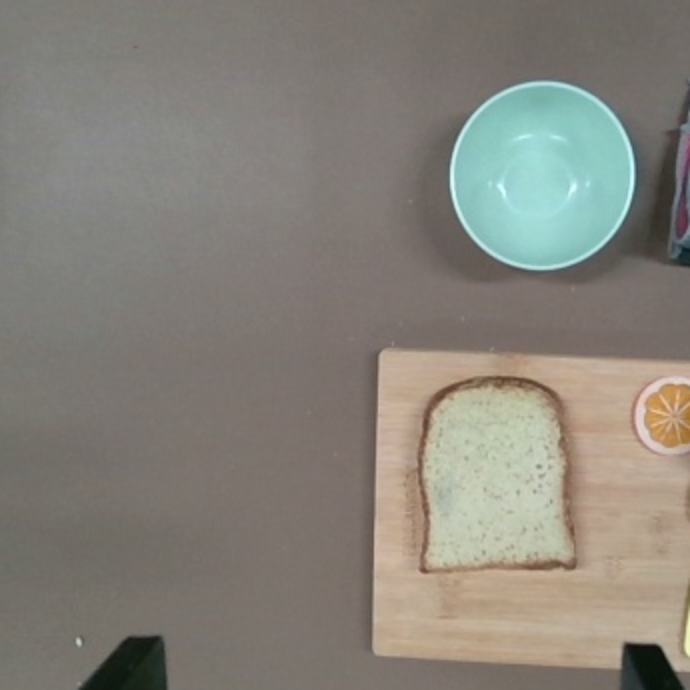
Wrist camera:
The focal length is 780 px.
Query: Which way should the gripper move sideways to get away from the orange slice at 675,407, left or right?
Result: left
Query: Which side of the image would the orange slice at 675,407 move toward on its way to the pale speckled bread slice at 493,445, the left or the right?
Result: left
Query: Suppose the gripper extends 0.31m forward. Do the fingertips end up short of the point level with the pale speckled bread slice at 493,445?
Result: Yep
